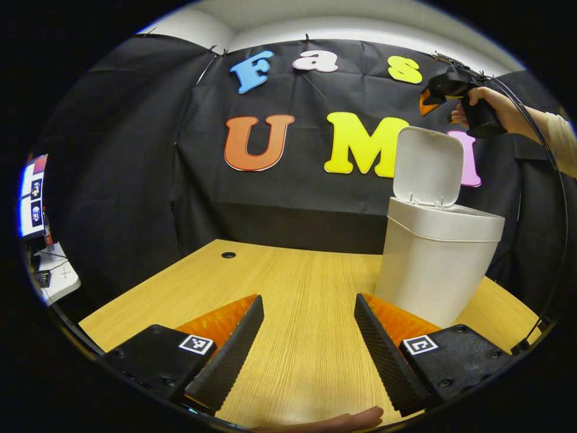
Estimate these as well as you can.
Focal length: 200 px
3D distance between the surface at (342, 329) and the surface at (406, 90): 102 centimeters.
lens-to-surface at (445, 326) distance: 22 centimeters.
sensor-to-surface at (194, 238) distance: 78 centimeters.
farther from lens, the surface at (204, 256) or the surface at (342, 329): The surface at (204, 256).
depth to the surface at (266, 232): 73 centimeters.
viewer distance to the surface at (217, 260): 56 centimeters.
measured distance the surface at (204, 256) to the surface at (217, 260): 6 centimeters.
